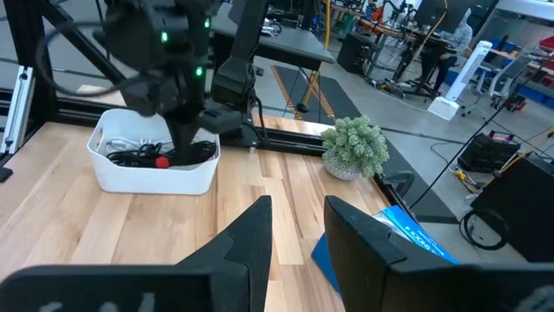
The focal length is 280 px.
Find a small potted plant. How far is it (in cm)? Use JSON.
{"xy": [355, 147], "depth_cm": 57.5}
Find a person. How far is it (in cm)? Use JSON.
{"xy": [462, 35], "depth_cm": 409.7}
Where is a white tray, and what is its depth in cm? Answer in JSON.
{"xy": [156, 178], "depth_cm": 44.1}
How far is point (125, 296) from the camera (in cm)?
3.6
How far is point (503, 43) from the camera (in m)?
4.668
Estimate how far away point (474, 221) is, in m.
2.144
